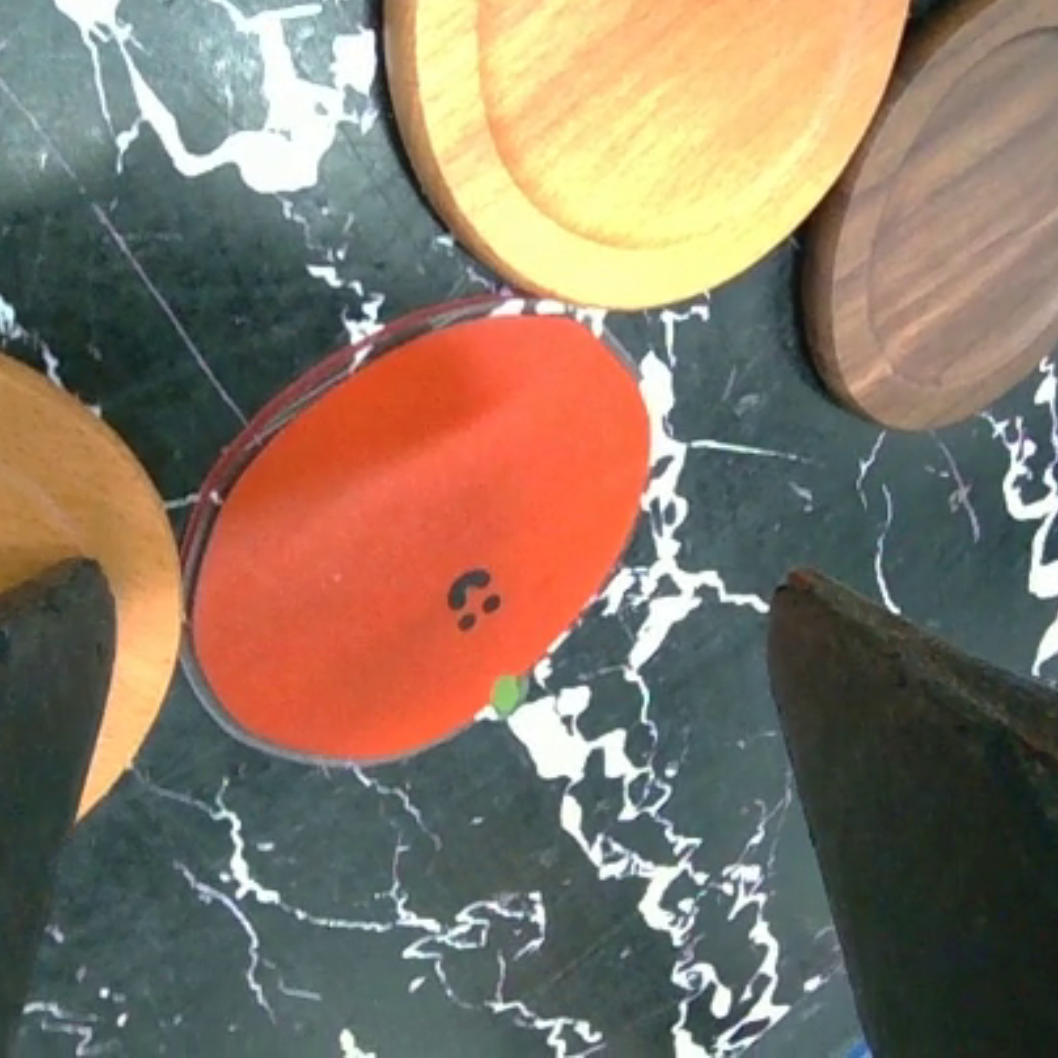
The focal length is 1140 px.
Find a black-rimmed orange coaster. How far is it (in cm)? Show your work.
Position in the image: (415, 506)
Edge pixels: (220, 717), (598, 339)
Apparent size = sqrt((598 - 220)^2 + (717 - 339)^2) = 535 px
Real size: about 8.5 cm
Distance = focal length * real size / apparent size = 1140 * 8.5 / 535 = 18.1 cm
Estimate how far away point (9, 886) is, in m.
0.114
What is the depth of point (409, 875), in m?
0.225
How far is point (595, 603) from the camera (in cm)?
21.6
